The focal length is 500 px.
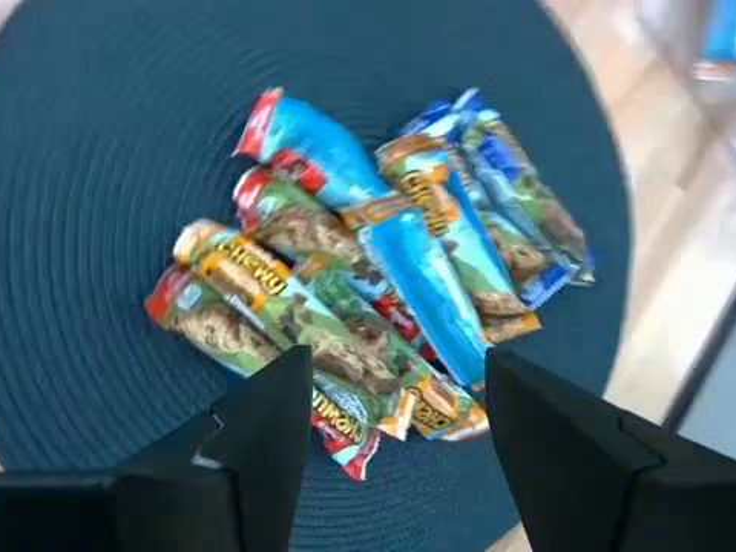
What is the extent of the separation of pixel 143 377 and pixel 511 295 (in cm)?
19.0

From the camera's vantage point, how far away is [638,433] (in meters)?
0.07

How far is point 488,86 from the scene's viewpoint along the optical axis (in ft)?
0.96

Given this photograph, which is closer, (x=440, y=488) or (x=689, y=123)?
(x=440, y=488)

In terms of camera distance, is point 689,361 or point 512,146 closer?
point 512,146

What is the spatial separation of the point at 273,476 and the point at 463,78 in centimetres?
26.4

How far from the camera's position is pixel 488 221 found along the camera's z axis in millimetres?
268

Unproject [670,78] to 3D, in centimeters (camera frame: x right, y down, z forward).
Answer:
(21.8, -14.2, 36.2)

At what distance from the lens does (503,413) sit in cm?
9.4

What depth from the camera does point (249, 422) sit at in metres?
0.07

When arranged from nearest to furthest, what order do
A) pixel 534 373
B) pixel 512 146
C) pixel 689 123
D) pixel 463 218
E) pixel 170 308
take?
pixel 534 373
pixel 170 308
pixel 463 218
pixel 512 146
pixel 689 123

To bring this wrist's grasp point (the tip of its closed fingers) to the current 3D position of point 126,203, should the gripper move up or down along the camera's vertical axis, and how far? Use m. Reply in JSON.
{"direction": "up", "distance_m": 0.052}

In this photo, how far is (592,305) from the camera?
13.00 inches

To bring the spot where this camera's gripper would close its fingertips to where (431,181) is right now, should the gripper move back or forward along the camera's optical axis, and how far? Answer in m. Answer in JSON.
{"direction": "forward", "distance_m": 0.120}

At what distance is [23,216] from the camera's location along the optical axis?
0.655 feet

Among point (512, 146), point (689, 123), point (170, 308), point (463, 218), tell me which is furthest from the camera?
point (689, 123)

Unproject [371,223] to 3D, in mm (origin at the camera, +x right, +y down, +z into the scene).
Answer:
(2, -24, 231)

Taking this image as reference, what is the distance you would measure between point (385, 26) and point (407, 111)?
0.04 m

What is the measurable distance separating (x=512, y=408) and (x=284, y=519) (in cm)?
4.4

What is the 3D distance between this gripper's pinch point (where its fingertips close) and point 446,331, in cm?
14.2

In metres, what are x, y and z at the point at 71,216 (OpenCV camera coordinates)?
(-0.126, -0.025, 0.206)

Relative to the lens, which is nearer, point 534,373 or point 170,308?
point 534,373

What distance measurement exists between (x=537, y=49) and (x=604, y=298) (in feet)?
0.54

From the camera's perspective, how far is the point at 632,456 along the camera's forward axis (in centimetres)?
6.1

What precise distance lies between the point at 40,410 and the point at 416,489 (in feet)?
0.63

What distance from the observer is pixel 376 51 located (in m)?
0.26

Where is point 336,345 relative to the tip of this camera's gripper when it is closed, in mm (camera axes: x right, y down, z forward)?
(-21, 10, 107)
